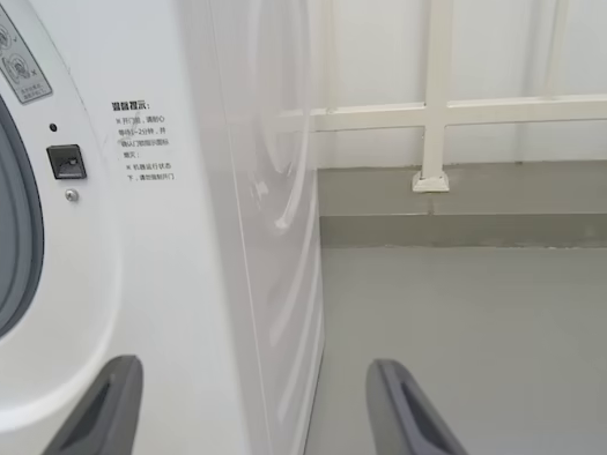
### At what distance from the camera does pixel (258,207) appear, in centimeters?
42.4 cm

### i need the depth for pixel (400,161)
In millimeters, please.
1242 mm

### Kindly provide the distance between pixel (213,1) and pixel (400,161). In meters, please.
0.956 m

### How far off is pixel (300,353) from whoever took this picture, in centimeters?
62.0 cm

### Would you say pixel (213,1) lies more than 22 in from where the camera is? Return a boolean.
false

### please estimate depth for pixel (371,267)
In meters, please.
1.062 m

